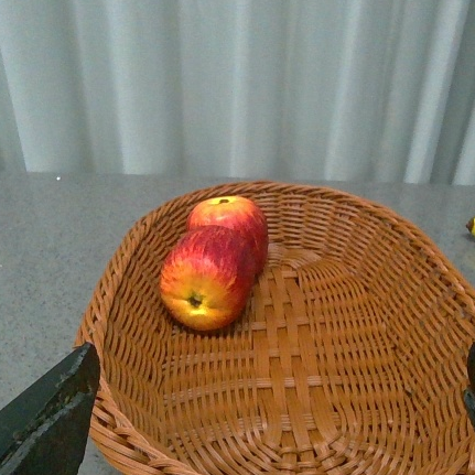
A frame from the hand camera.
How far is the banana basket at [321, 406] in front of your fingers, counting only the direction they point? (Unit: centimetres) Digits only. 10.7
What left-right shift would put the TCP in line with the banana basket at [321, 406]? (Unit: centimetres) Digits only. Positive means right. 4.2
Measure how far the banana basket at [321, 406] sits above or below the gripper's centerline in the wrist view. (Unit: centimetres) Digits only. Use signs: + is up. -14.0
